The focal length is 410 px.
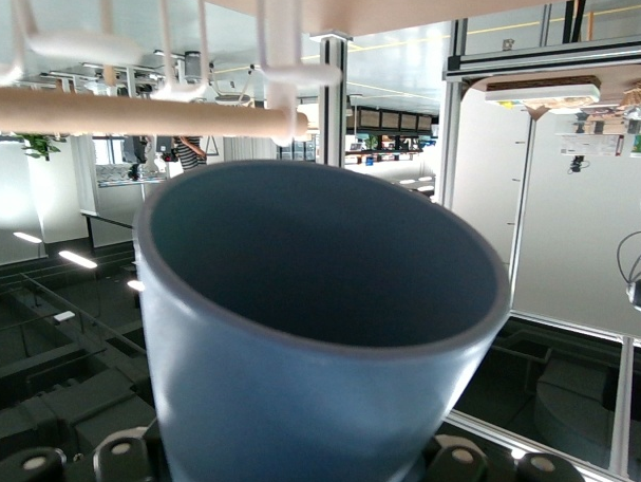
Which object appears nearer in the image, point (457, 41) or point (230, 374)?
point (230, 374)

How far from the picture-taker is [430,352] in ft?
0.225

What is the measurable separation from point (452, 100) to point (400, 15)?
2.514ft

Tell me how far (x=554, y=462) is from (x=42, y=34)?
6.59 inches

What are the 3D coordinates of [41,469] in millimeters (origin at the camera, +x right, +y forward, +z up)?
(-67, 97, -55)

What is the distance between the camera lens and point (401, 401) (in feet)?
0.236

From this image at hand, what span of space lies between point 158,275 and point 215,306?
0.47 inches

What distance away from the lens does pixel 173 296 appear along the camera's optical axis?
68mm

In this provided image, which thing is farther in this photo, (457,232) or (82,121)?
(82,121)

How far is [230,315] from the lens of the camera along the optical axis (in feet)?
0.219

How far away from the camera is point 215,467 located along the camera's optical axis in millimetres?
85

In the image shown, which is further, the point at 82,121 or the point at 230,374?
the point at 82,121

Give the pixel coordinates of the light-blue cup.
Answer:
(316, 336)

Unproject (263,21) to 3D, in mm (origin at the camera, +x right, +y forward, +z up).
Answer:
(-23, 165, 88)

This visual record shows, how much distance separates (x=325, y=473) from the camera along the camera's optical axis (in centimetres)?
7.9

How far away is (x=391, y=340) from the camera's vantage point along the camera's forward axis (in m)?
0.127

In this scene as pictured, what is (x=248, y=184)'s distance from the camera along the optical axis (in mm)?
115

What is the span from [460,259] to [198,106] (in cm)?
12.4
